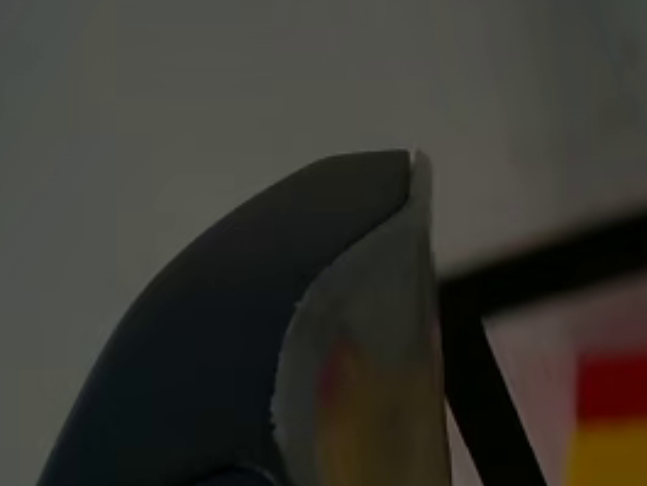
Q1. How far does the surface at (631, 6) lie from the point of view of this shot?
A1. 22.6 centimeters

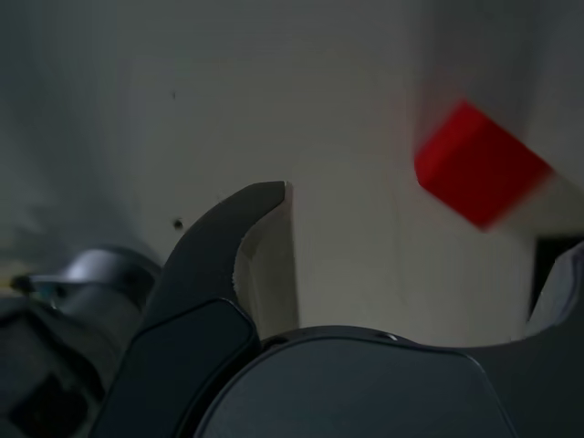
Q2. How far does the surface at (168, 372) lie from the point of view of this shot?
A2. 6.2 centimeters

